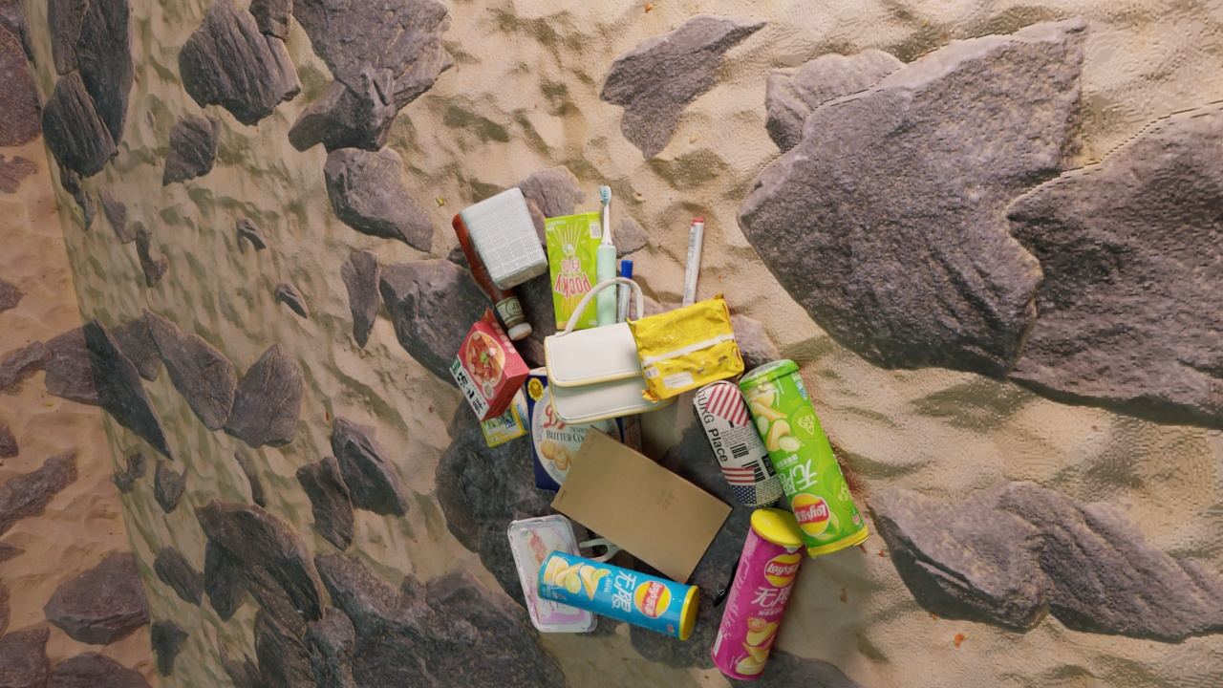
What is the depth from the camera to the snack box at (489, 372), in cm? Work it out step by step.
Opposite edges: (490, 309), (480, 421)
Actual span parallel to the image plane ≈ 16.5 cm
Apparent span = √((490 - 480)² + (421 - 309)²) = 112 px
Focal length ≈ 880 px
Depth = focal length × actual span / apparent span = 880 × 16.5 / 112 = 129.6 cm
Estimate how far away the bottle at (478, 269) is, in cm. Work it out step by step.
Opposite edges: (454, 216), (525, 339)
Actual span parallel to the image plane ≈ 20.9 cm
Apparent span = √((525 - 454)² + (339 - 216)²) = 142 px
Depth = focal length × actual span / apparent span = 880 × 20.9 / 142 = 129.5 cm
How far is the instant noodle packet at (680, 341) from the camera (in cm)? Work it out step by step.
Opposite edges: (639, 362), (734, 334)
Actual span parallel to the image plane ≈ 12.0 cm
Apparent span = √((734 - 639)² + (362 - 334)²) = 99 px
Depth = focal length × actual span / apparent span = 880 × 12.0 / 99 = 106.7 cm
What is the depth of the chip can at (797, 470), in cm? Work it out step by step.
Opposite edges: (764, 364), (841, 549)
Actual span parallel to the image plane ≈ 22.7 cm
Apparent span = √((841 - 764)² + (549 - 364)²) = 200 px
Depth = focal length × actual span / apparent span = 880 × 22.7 / 200 = 99.9 cm
